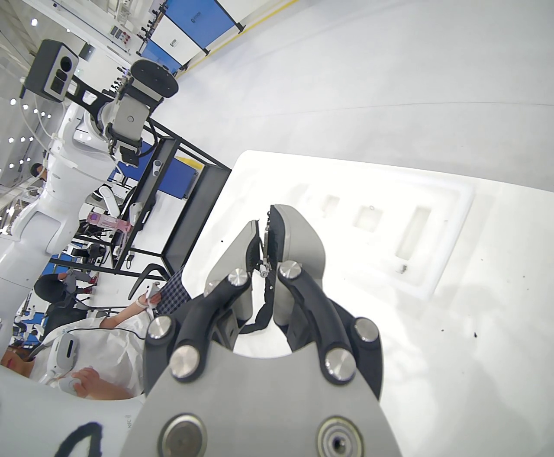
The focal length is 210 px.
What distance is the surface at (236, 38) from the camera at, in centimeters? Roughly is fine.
344 centimeters
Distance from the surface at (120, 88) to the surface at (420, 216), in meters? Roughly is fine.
0.52 meters
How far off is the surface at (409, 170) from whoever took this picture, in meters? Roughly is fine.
0.39 meters
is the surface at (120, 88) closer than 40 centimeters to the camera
yes
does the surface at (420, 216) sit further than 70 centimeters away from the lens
no
